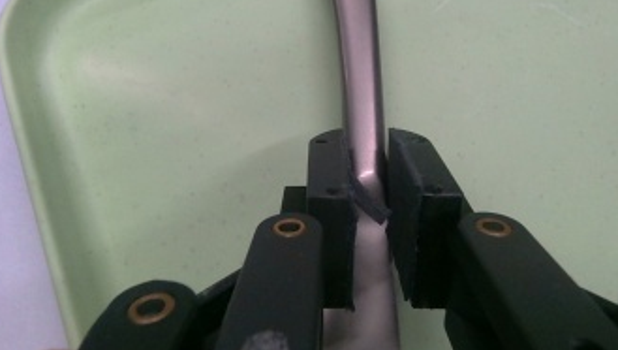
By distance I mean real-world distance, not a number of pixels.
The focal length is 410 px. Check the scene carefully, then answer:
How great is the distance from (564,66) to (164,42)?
0.447 feet

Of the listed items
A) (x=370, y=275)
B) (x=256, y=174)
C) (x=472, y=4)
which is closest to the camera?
(x=370, y=275)

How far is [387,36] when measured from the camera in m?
0.138

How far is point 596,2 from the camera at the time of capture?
0.146 metres

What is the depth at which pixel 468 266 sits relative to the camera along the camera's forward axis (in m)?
0.067

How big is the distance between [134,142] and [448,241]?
9.3cm

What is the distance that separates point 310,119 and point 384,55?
0.035 meters

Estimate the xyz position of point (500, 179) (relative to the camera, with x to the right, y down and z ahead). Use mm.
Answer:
(57, 1, 120)

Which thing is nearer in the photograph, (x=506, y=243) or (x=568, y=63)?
(x=506, y=243)

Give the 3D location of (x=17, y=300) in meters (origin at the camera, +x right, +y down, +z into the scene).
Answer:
(-0.075, 0.032, 0.109)

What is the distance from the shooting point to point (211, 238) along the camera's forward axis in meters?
0.113

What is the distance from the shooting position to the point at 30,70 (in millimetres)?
125

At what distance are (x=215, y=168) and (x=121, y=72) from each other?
0.046 metres

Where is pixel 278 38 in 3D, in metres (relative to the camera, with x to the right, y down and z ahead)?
(-0.010, -0.046, 0.137)

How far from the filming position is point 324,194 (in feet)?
0.252

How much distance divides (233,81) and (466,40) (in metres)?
0.081

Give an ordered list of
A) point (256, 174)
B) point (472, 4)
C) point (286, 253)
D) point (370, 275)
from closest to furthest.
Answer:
point (286, 253) → point (370, 275) → point (256, 174) → point (472, 4)

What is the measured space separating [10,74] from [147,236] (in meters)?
0.061

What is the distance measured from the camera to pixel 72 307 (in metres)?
0.096

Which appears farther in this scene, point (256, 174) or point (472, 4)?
point (472, 4)

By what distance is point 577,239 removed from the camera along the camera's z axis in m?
0.114

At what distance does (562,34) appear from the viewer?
0.140 metres
